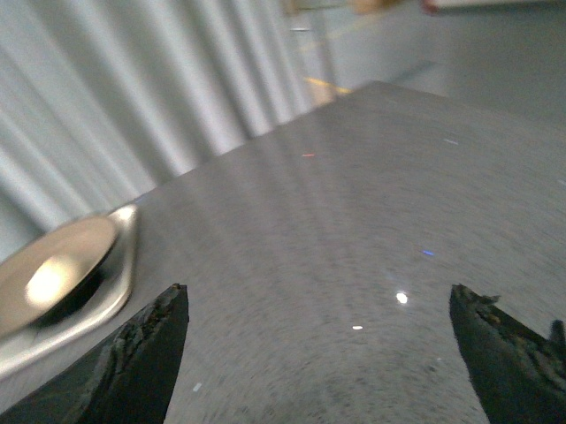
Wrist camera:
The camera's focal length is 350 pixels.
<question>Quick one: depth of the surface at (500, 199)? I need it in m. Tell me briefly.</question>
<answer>Maybe 0.369 m.</answer>
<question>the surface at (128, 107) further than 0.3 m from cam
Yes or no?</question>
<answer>yes</answer>
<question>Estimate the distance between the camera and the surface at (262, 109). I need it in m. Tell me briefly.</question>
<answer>Approximately 0.665 m.</answer>
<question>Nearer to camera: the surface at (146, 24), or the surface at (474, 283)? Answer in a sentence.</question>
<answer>The surface at (474, 283) is in front.</answer>
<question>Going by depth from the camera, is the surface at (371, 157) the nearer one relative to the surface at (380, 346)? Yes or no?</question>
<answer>no</answer>
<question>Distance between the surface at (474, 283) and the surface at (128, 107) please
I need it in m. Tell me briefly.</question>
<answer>approx 0.589 m</answer>
